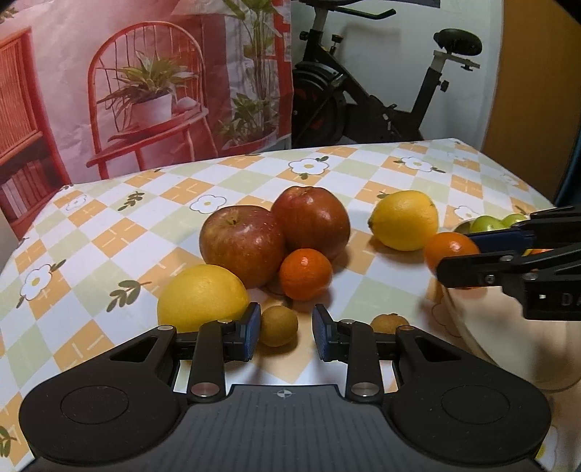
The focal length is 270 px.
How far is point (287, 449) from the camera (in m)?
0.041
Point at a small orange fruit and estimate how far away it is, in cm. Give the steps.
Location: (305, 274)
Endpoints: (281, 285), (329, 261)
Size in the image = sqrt((329 - 281)**2 + (285 - 261)**2) = 54 px
Actual size ~ 3.8 cm
Distance = focal length * actual size / size in the image = 270 * 3.8 / 54 = 19.0 cm
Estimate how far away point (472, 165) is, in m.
0.402
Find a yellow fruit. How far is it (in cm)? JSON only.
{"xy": [404, 220], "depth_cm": 21.2}
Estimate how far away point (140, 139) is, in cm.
68.9
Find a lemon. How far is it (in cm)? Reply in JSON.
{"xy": [202, 294], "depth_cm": 14.3}
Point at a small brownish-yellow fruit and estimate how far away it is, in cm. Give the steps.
Location: (279, 323)
Endpoints: (276, 346), (281, 305)
Size in the image = sqrt((281 - 276)**2 + (346 - 305)**2) = 41 px
Actual size ~ 2.7 cm
Distance = focal length * actual size / size in the image = 270 * 2.7 / 41 = 17.8 cm
